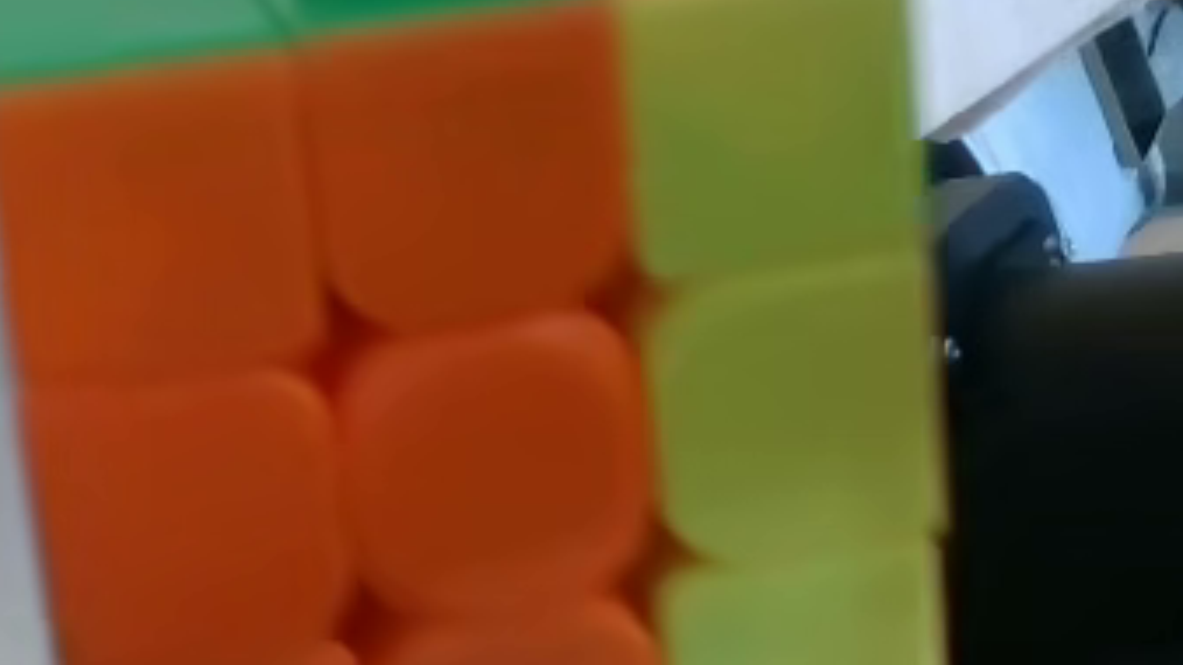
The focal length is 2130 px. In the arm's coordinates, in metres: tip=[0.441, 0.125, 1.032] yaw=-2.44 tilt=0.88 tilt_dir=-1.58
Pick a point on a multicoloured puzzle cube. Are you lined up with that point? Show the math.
Multicoloured puzzle cube: at (421, 393)
Going straight down, the gripper lands at: (200, 613)
Offset right in the image ≈ 0.010 m
Offset up in the image ≈ 0.013 m
Image right, in the arm's axes = (cos(yaw), sin(yaw)) = (cos(-2.44), sin(-2.44)) = (-0.764, -0.645)
Image up, in the arm's axes = (-sin(yaw), cos(yaw)) = (0.645, -0.764)
Move = offset right * image right + offset up * image up = 0.010 * (-0.764, -0.645) + 0.013 * (0.645, -0.764) = (0.001, -0.016) m
Target = tip + move = (0.441, 0.125) + (0.001, -0.016) = (0.442, 0.109) m
Distance to move = sqrt(0.001^2 + (-0.016)^2) = 0.016 m
Lined up (within 0.02 m)? 0.016 < 0.02, so yes
